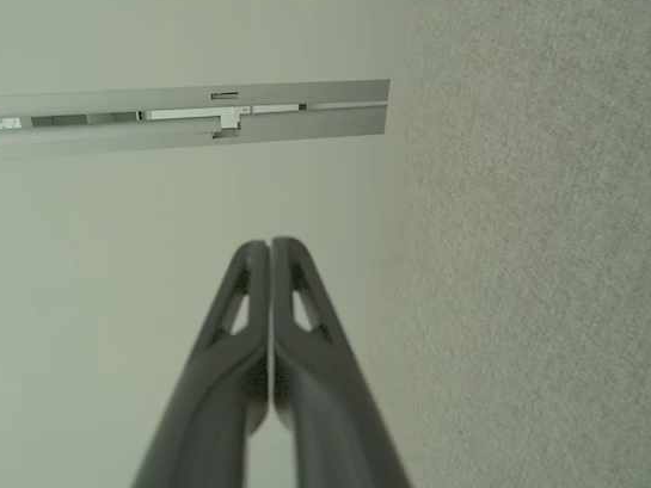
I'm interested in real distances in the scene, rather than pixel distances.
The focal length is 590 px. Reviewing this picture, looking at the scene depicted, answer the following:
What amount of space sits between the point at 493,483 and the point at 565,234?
0.138 meters

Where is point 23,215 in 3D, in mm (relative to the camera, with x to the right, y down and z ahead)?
(-422, -39, 779)

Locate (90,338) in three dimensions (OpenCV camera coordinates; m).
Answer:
(-0.377, 0.153, 0.920)

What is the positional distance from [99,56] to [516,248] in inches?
23.45

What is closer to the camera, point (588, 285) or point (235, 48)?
point (588, 285)

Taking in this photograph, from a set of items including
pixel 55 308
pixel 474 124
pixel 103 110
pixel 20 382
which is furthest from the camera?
pixel 20 382

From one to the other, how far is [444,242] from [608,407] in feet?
0.440

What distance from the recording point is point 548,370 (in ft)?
0.796

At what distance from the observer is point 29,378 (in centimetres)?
95.0

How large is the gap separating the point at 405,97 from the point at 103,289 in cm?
64.3

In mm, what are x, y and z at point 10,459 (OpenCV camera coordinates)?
(-583, 404, 1049)

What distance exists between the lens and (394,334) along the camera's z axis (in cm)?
43.7

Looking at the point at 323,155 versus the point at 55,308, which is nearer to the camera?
the point at 323,155

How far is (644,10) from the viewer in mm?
179

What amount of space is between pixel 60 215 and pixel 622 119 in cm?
75.5

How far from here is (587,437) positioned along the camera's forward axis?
22.4 centimetres

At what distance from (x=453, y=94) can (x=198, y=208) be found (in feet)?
1.863

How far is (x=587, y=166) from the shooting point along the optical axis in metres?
0.210

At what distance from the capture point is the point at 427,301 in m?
0.362

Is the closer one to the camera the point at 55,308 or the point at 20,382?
the point at 55,308

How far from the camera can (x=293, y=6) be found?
686 mm

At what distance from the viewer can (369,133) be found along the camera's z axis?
79.7cm

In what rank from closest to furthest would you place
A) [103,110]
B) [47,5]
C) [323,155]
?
[47,5] < [103,110] < [323,155]
